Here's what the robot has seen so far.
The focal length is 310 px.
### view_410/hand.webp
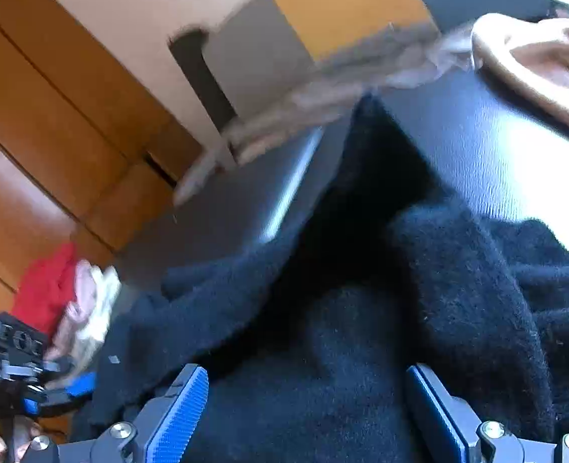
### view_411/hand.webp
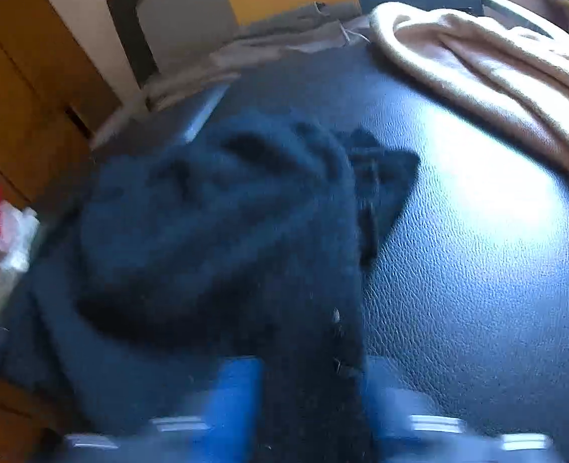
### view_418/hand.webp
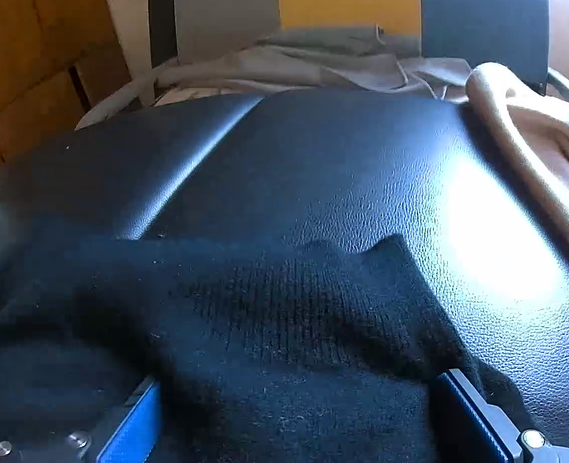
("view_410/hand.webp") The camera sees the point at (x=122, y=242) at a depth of one hundred twenty centimetres.
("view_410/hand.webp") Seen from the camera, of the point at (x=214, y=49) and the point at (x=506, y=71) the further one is the point at (x=214, y=49).
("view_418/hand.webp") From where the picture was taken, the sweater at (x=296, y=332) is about eleven centimetres away.
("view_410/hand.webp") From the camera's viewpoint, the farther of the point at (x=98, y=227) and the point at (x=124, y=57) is the point at (x=124, y=57).
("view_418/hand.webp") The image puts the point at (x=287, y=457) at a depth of eight centimetres.
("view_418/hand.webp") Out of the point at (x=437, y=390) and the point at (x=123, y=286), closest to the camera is the point at (x=437, y=390).
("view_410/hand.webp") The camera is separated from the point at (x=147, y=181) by one hundred thirty-seven centimetres.
